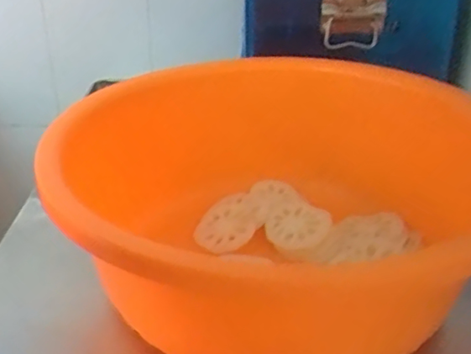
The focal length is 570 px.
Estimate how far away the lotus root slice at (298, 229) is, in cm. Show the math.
Opposite edges: (264, 225), (332, 225)
Physical size: about 7.5 cm
Apparent size = 332 - 264 = 68 px
Depth = focal length * physical size / apparent size = 570 * 7.5 / 68 = 62.9 cm
